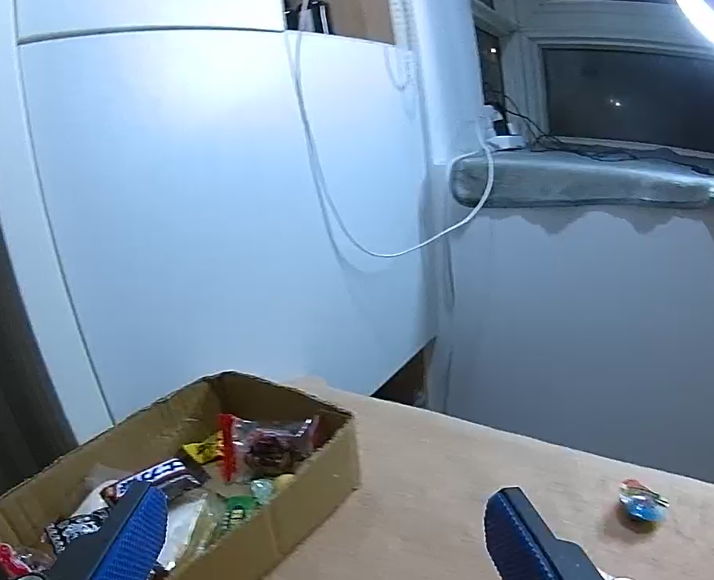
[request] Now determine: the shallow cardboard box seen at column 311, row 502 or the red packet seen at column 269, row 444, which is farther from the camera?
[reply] The red packet is further away.
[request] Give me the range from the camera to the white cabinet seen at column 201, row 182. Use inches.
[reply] Looks like 17.1in.
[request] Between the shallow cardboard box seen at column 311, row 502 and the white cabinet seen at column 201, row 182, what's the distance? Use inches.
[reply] Approximately 12.0in.
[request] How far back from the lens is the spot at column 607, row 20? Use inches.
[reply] I'd say 44.5in.
